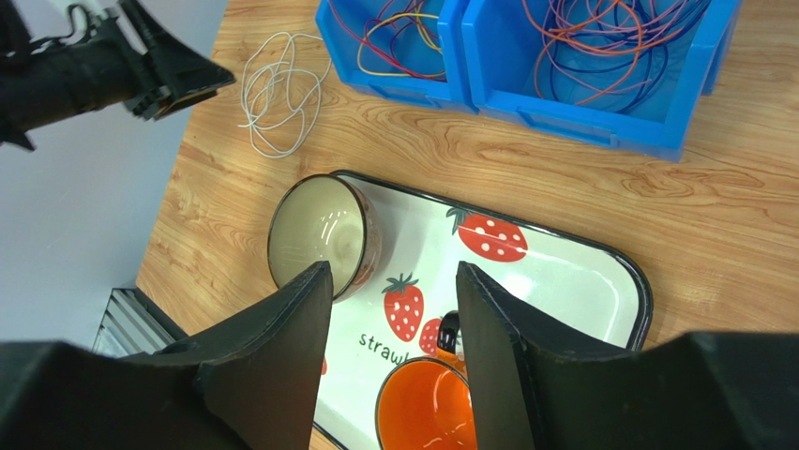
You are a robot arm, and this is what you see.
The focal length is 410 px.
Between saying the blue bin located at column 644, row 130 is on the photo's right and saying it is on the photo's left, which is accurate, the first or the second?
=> The first
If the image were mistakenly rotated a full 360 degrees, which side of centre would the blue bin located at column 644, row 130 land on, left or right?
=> Right
